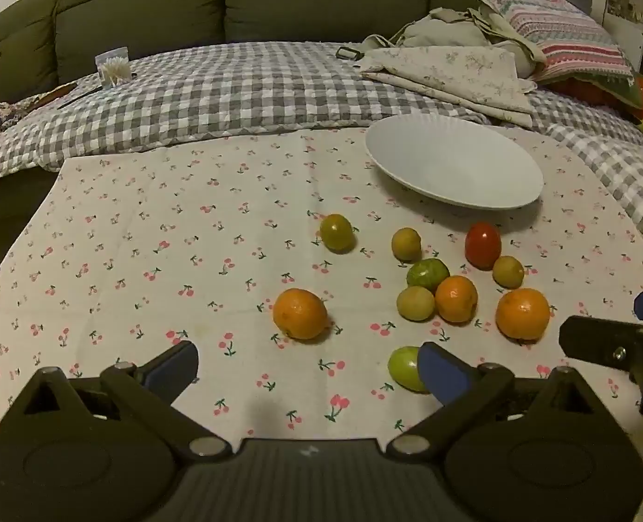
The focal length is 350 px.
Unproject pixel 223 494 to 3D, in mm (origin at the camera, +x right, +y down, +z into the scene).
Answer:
(-16, 39, 46)

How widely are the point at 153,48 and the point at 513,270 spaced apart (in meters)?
1.010

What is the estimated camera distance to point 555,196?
358mm

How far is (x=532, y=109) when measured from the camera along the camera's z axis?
490 mm

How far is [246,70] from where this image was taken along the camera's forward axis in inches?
19.64

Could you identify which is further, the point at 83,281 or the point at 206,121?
the point at 206,121

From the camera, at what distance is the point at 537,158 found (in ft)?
1.343

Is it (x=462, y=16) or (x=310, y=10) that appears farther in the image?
(x=310, y=10)

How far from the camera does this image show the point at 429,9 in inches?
29.84

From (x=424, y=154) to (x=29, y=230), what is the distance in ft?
1.707

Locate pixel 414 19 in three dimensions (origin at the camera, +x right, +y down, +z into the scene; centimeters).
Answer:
(26.0, -65.8, 75.2)

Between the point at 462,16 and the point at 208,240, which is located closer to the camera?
the point at 208,240

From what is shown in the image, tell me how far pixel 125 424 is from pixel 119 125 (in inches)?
20.19

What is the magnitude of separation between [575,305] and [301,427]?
25.5cm

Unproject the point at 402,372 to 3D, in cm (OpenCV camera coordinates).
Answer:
(5.0, 6.9, 20.3)

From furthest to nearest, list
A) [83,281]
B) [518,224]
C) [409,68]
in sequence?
[409,68], [518,224], [83,281]

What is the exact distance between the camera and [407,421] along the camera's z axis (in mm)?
193

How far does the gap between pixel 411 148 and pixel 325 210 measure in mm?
153

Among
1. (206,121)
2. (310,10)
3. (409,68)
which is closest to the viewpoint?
(206,121)

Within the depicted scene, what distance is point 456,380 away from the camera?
101 mm

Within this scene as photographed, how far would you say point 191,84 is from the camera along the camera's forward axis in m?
0.461

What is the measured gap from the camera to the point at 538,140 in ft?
1.439

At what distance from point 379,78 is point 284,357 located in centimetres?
44.8
